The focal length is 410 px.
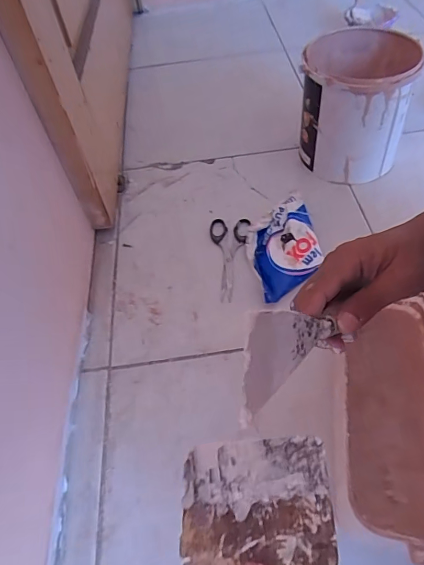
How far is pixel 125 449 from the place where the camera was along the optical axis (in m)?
0.482

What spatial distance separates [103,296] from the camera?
0.607m

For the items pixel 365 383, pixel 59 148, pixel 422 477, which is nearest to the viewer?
pixel 422 477

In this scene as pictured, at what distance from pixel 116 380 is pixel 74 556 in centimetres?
17.7

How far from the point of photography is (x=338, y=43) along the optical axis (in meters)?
0.647

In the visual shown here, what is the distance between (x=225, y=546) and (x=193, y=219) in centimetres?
49.3

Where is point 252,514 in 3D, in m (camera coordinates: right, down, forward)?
(0.026, 0.149, 0.277)

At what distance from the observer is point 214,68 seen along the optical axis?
964 mm

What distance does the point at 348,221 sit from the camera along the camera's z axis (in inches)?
25.58

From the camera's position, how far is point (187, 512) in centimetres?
29.6

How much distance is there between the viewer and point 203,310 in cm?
57.6

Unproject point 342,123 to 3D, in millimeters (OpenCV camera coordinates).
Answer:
(201, -246, 611)

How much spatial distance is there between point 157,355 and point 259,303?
0.154 m

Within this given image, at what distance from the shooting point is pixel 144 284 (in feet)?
2.023

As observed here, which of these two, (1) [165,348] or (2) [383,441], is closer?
(2) [383,441]

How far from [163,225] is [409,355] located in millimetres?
411

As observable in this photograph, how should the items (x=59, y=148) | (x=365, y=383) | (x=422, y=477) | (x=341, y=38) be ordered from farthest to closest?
(x=341, y=38)
(x=59, y=148)
(x=365, y=383)
(x=422, y=477)

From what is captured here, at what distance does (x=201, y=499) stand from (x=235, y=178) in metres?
0.560

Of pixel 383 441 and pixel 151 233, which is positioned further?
pixel 151 233

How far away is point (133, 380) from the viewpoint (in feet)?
1.729

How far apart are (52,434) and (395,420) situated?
0.509 metres

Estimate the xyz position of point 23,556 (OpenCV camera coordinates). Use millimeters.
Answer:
(-260, 376, 609)

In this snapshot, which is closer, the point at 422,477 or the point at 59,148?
the point at 422,477
